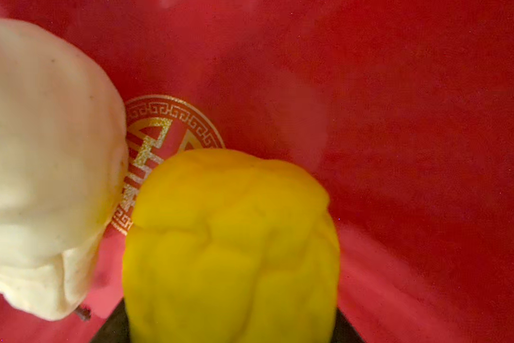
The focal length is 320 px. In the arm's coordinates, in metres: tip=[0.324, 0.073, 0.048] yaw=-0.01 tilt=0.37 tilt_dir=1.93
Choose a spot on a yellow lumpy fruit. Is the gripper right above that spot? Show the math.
Yellow lumpy fruit: at (230, 268)
Going straight down, the gripper lands at: (227, 310)
Offset right in the picture ≈ 0.004 m
Offset up in the picture ≈ 0.025 m
Picture right, in the arm's axes = (cos(yaw), sin(yaw)) = (cos(-0.01), sin(-0.01)) = (1.000, -0.010)
Picture up, in the arm's axes = (-sin(yaw), cos(yaw)) = (0.010, 1.000)
Move = offset right × picture right + offset up × picture up = 0.004 × (1.000, -0.010) + 0.025 × (0.010, 1.000) = (0.004, 0.025) m
New position = tip + move = (0.324, 0.073) + (0.004, 0.025) = (0.328, 0.098) m
Length of the move = √(0.004² + 0.025²) = 0.025 m
Lined up (within 0.02 m)? 0.025 ≥ 0.02, so no
